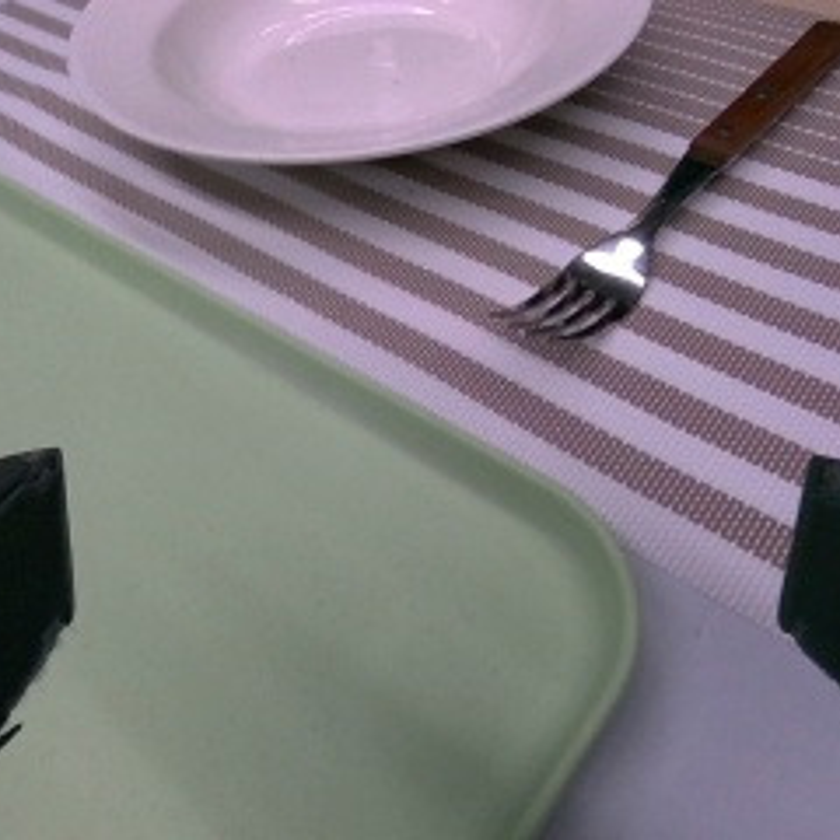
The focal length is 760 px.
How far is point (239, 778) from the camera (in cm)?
14.8
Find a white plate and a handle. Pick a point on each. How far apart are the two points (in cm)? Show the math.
White plate: pixel (232, 78), depth ≈ 30.1 cm
Handle: pixel (768, 96), depth ≈ 24.9 cm
Difference across the image ≈ 18.7 cm
Depth difference = 30.1 − 24.9 = 5.2 cm
Straight-line distance = √(difference across the image² + depth difference²) = √(18.7² + 5.2²) = 19.4 cm
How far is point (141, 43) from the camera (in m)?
0.29
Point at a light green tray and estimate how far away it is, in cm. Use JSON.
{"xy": [337, 673], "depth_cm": 15.7}
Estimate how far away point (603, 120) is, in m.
0.27
